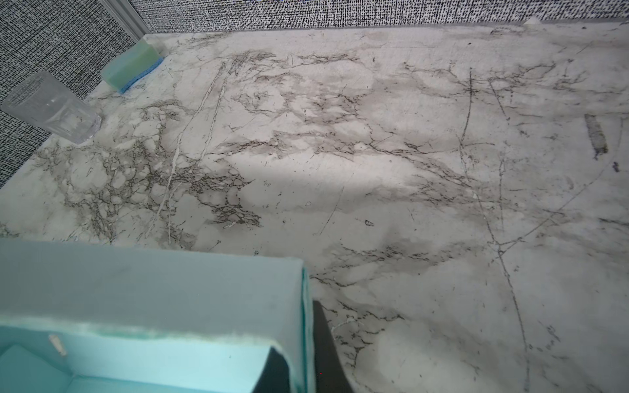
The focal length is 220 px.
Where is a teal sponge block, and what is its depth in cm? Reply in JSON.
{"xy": [141, 59], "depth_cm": 44.0}
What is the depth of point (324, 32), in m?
0.36
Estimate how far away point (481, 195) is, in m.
0.19
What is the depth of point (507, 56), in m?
0.25
